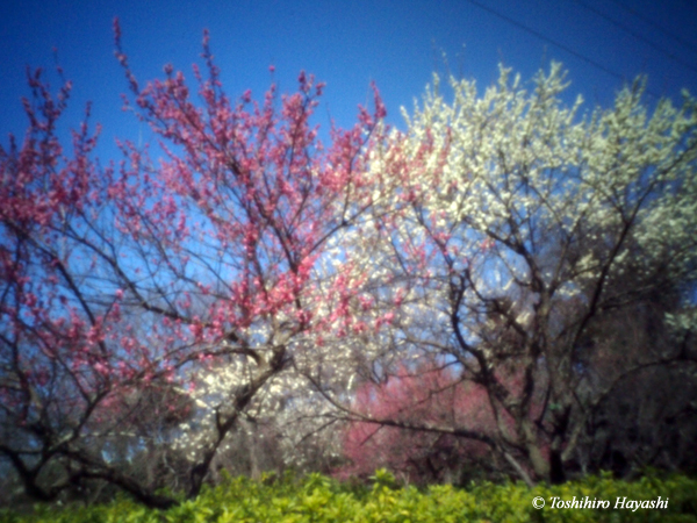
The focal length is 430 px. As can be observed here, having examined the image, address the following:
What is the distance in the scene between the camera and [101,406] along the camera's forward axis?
419 centimetres

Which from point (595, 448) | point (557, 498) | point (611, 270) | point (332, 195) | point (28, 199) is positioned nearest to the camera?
point (557, 498)

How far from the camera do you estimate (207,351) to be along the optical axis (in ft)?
14.5

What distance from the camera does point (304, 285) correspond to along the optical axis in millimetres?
4730

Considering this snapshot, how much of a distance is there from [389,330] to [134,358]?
3.17 metres

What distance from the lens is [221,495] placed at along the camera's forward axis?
468 centimetres

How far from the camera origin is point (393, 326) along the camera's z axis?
228 inches

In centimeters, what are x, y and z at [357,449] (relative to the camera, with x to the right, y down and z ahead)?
(20, 438, 1002)

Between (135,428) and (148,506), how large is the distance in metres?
0.76

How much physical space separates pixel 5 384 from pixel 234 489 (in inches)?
109

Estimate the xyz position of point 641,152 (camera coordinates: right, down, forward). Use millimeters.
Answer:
(4323, -1601, 6324)

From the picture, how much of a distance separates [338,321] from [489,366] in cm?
358

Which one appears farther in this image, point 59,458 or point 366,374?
point 366,374

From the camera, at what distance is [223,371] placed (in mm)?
8188

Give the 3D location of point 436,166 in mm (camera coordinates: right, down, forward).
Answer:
(1341, -1447, 6559)

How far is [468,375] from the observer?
7184mm

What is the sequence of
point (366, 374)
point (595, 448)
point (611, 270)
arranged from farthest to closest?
point (595, 448), point (611, 270), point (366, 374)

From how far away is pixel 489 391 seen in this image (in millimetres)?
6395

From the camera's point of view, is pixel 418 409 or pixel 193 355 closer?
pixel 193 355

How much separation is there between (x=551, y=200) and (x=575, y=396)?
3.05m

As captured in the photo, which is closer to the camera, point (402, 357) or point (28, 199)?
point (28, 199)

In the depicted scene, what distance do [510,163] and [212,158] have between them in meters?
4.53

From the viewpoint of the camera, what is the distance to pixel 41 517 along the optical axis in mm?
3590
